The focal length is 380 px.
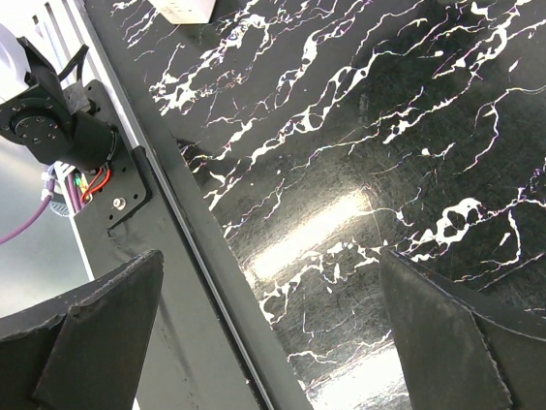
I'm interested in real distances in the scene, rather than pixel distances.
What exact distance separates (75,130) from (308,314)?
29.9cm

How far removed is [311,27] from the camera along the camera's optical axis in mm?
388

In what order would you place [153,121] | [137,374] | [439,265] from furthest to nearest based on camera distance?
[153,121], [439,265], [137,374]

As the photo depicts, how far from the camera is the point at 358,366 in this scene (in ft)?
0.993

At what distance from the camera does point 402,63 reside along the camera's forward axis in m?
0.342

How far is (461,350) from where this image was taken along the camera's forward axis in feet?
0.279

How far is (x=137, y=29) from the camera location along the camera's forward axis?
0.495m

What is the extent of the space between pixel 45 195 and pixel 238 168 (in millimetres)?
276

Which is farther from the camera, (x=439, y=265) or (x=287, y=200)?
(x=287, y=200)

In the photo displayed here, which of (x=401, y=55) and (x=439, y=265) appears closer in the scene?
(x=439, y=265)

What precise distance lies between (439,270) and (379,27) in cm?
23.0

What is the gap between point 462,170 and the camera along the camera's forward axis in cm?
30.3

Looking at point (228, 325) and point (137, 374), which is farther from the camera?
point (228, 325)

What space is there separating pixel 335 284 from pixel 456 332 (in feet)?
0.789

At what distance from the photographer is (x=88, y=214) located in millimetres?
453

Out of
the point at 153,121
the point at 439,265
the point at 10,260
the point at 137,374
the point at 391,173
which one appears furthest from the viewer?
the point at 10,260

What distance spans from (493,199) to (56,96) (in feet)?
1.266

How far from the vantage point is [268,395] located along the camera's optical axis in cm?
33.2

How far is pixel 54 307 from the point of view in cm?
8.9

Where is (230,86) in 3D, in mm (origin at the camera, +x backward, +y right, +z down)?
(-414, -46, -128)

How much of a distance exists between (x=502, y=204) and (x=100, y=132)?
0.402m

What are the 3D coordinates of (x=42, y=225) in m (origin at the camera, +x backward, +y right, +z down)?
(-0.489, -0.300, 0.026)

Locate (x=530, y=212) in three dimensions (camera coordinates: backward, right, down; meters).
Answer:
(-0.278, 0.191, 0.006)
